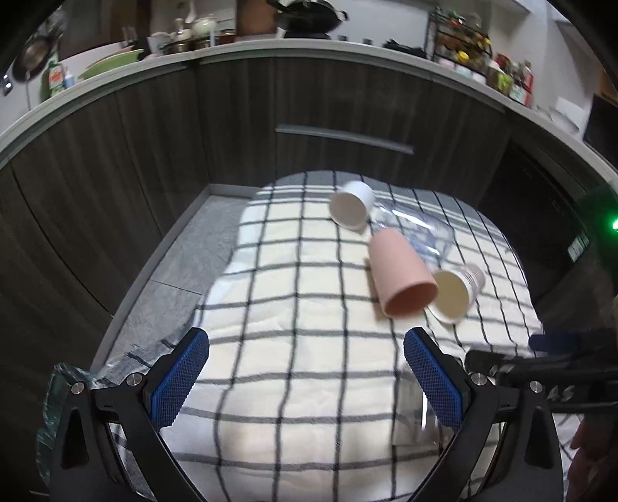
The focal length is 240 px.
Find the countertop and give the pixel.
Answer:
(257,46)

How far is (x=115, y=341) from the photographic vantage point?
0.65 metres

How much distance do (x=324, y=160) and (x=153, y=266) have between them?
0.87 metres

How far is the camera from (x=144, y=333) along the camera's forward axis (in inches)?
27.81

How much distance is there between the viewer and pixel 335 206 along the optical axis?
0.37 meters

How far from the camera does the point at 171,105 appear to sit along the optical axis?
66.9 cm

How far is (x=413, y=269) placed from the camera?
0.25m

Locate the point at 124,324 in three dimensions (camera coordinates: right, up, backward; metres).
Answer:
(-0.720, -0.246, -0.708)

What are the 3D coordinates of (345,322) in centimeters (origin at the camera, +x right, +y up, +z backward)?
(4.7, -7.3, -27.8)

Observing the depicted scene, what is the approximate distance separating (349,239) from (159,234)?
85.1 centimetres

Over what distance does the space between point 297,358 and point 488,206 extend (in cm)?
106.5

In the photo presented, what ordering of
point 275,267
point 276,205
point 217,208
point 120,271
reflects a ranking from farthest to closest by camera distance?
point 217,208, point 120,271, point 276,205, point 275,267

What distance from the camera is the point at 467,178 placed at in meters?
0.85

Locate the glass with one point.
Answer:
(409, 409)

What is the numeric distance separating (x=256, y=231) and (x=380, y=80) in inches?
30.37

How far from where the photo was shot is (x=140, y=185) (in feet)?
2.18

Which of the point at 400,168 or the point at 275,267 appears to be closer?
the point at 275,267

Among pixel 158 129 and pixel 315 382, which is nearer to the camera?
pixel 315 382

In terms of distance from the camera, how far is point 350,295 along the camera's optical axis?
0.30m
